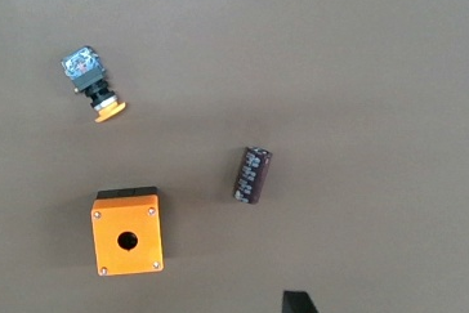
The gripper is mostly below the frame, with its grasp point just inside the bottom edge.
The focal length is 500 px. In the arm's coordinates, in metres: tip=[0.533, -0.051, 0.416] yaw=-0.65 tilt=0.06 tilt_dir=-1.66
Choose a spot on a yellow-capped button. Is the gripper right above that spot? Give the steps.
Yellow-capped button: pixel (94, 85)
Going straight down, the gripper lands at: (149, 114)
Gap right in the image ≈ -0.059 m
Gap up in the image ≈ 0.036 m
Image right, in the arm's axes = (cos(yaw), sin(yaw)) = (cos(-0.65), sin(-0.65)) = (0.796, -0.605)
Image up, in the arm's axes = (-sin(yaw), cos(yaw)) = (0.605, 0.796)
Move = gap right · image right + gap up · image up = -0.059 · (0.796, -0.605) + 0.036 · (0.605, 0.796) = (-0.025, 0.064) m
Target = tip + move = (0.533, -0.051) + (-0.025, 0.064) = (0.508, 0.013) m
Length of the move = √((-0.025)² + 0.064²) = 0.069 m
Lined up (within 0.02 m)? 0.069 ≥ 0.02, so no
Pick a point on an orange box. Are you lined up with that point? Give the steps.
Orange box: pixel (128, 233)
Going straight down, the gripper lands at: (149, 114)
Gap right in the image ≈ -0.025 m
Gap up in the image ≈ -0.127 m
Image right, in the arm's axes = (cos(yaw), sin(yaw)) = (cos(-0.65), sin(-0.65)) = (0.796, -0.605)
Image up, in the arm's axes = (-sin(yaw), cos(yaw)) = (0.605, 0.796)
Move = gap right · image right + gap up · image up = -0.025 · (0.796, -0.605) + (-0.127) · (0.605, 0.796) = (-0.097, -0.086) m
Target = tip + move = (0.533, -0.051) + (-0.097, -0.086) = (0.436, -0.137) m
Length of the move = √((-0.097)² + (-0.086)²) = 0.130 m
Lined up (within 0.02 m)? 0.130 ≥ 0.02, so no
